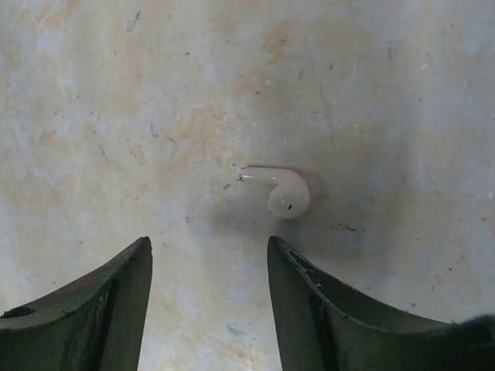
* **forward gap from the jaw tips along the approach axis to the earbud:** 11 mm.
